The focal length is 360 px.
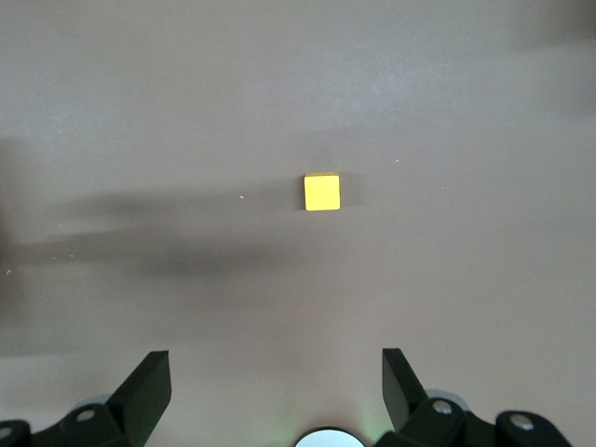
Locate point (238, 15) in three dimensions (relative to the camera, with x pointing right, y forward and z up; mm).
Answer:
(-87, 507, 297)

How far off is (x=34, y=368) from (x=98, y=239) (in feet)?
1.00

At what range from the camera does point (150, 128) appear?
1.815 feet

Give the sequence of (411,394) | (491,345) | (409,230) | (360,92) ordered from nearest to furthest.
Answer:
(411,394)
(360,92)
(409,230)
(491,345)

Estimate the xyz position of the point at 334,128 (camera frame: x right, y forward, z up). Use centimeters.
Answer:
(5.2, 53.9, 14.5)

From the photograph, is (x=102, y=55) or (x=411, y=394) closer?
(x=411, y=394)

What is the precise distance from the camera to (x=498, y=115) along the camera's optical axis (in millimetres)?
522

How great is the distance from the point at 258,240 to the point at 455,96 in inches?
14.54

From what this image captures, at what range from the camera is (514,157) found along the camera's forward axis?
21.11 inches

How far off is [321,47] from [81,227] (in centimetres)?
48.3

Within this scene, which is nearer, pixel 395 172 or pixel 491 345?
pixel 395 172

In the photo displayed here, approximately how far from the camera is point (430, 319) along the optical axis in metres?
0.61

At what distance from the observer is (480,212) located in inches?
22.03

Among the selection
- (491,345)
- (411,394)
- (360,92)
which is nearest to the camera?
(411,394)

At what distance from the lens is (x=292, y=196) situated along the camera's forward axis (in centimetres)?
56.9

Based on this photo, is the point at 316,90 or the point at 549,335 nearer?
the point at 316,90

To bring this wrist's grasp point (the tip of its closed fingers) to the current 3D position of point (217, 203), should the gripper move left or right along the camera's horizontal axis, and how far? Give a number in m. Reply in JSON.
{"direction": "left", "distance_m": 0.122}

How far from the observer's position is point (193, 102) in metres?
0.54

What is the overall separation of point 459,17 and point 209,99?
37.1 cm

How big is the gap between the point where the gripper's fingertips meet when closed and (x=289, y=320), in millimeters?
473

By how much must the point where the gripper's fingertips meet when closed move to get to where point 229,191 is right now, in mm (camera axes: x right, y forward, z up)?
(-101, 408, 113)

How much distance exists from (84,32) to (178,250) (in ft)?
1.16

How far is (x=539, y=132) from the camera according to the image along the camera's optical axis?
0.53m

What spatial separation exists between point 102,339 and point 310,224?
0.44 m

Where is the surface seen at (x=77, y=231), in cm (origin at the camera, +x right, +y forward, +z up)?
(-37.5, 60.2, -1.1)

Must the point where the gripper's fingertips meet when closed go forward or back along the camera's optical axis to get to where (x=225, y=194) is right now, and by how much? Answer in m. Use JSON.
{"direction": "forward", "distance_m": 0.410}

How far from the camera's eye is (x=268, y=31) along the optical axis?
510 millimetres
